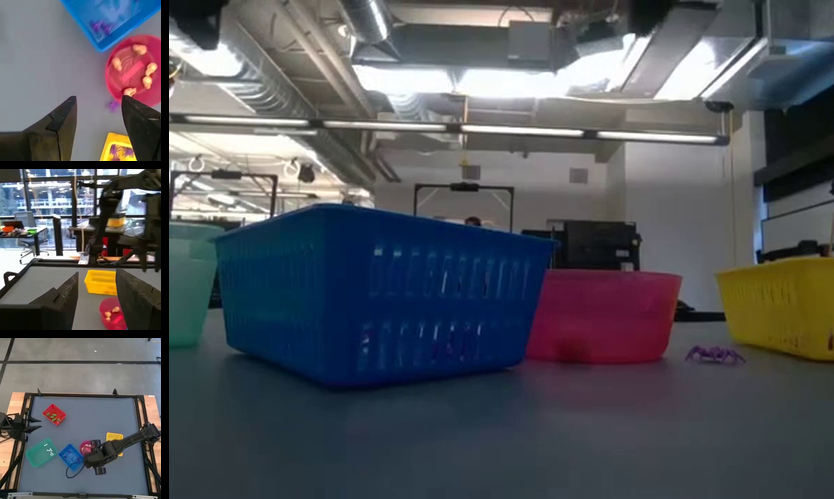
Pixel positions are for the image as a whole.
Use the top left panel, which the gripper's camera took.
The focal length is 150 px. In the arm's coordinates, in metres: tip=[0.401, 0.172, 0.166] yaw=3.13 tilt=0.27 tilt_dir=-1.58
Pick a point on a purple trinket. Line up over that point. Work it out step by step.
Purple trinket: pixel (112, 106)
Where the gripper would land: (89, 82)
Offset right in the image ≈ 0.045 m
Offset up in the image ≈ -0.046 m
Image right, in the arm's axes = (cos(yaw), sin(yaw)) = (cos(3.13), sin(3.13)) = (-1.000, 0.012)
Image up, in the arm's axes = (-sin(yaw), cos(yaw)) = (-0.012, -1.000)
Move = offset right * image right + offset up * image up = 0.045 * (-1.000, 0.012) + (-0.046) * (-0.012, -1.000) = (-0.044, 0.047) m
New position = tip + move = (0.401, 0.172) + (-0.044, 0.047) = (0.357, 0.219) m
Distance to move = sqrt((-0.044)^2 + 0.047^2) = 0.064 m
Lined up to begin with (within 0.02 m)? 0.064 >= 0.02, so no
